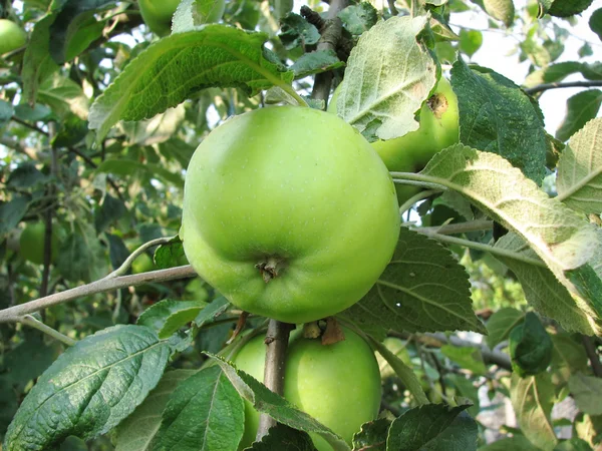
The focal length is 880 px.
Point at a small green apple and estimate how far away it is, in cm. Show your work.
Pixel: (289, 212)
Endpoints: (201, 144), (375, 281)
Span in the image = sqrt((375 - 201)^2 + (281 - 144)^2) = 221 px
Real span ≈ 7.5 cm
Distance from the camera = focal length * real span / span in the image = 880 * 7.5 / 221 = 29.9 cm
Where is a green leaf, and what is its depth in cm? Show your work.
Pixel: (190, 75)
Endpoints: (93, 103), (262, 49)
Span in the image = sqrt((262 - 93)^2 + (103 - 49)^2) = 177 px
Real span ≈ 6.1 cm
Distance from the camera = focal length * real span / span in the image = 880 * 6.1 / 177 = 30.3 cm
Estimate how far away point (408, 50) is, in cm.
33.2
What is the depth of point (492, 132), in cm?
33.3
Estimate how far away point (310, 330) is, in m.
0.361
